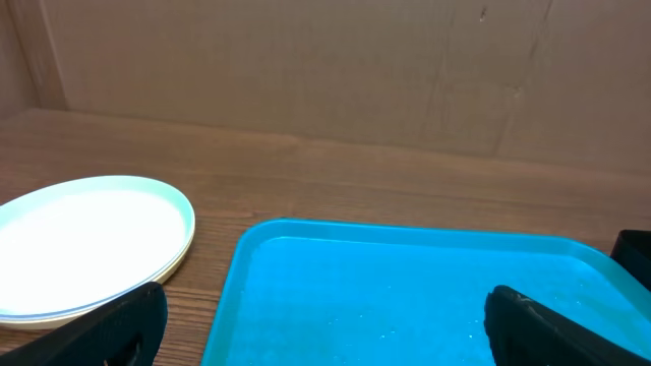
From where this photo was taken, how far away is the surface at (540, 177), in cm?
The depth is 56.7 cm.
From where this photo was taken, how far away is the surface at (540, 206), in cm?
The depth is 48.1 cm.
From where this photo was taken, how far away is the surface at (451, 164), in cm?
The depth is 57.5 cm.
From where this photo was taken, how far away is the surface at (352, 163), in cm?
The depth is 54.0 cm.
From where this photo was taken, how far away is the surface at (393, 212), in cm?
The depth is 43.0 cm.
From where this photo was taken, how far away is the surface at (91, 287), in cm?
The depth is 28.2 cm.
